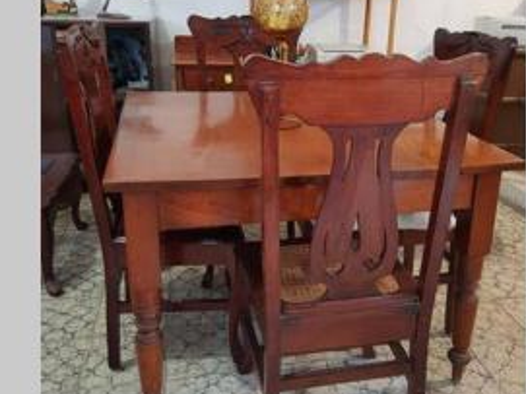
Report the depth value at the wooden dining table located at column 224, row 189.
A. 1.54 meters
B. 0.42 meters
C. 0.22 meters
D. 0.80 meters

A

